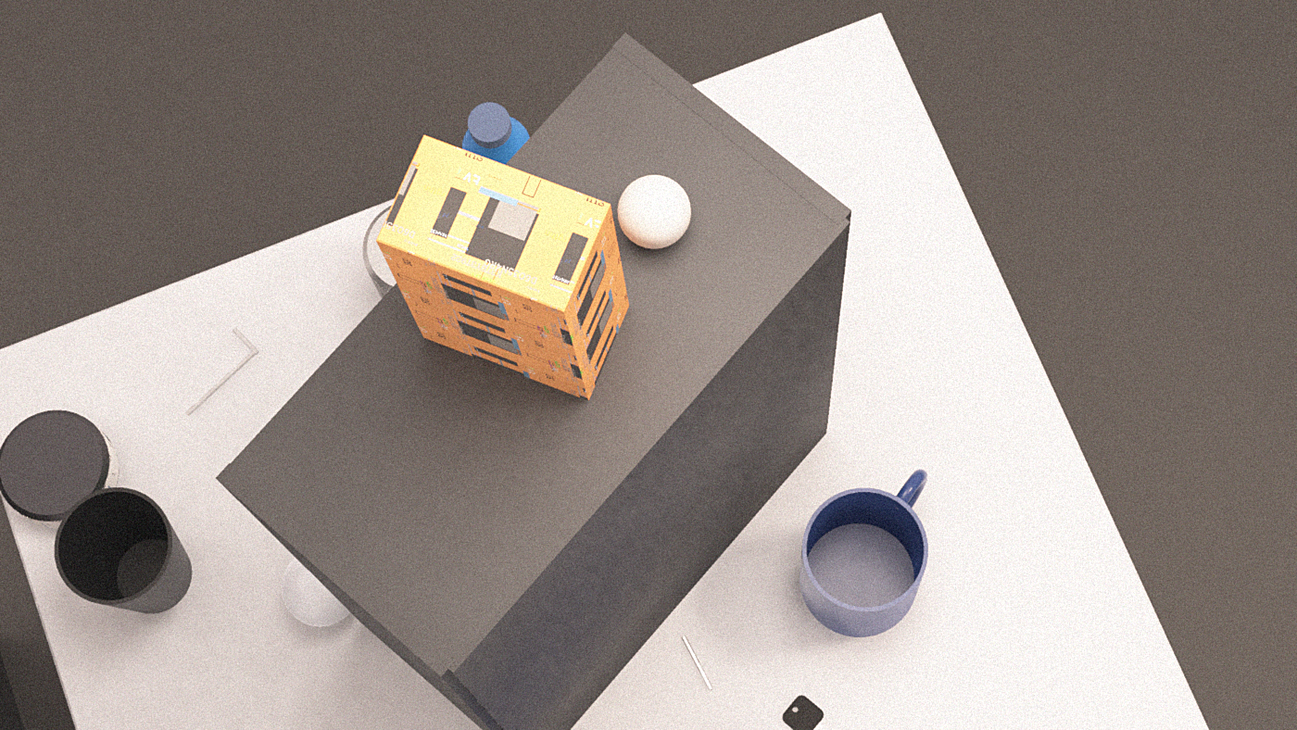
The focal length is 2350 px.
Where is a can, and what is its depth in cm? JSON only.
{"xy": [55, 465], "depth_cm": 174.1}
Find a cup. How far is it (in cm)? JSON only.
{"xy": [122, 552], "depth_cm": 174.8}
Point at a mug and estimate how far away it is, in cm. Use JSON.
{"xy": [864, 559], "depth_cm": 172.5}
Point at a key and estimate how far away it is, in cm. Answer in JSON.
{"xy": [803, 715], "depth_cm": 169.8}
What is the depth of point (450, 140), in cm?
271.1
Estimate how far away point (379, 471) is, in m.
1.265
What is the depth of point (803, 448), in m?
1.714
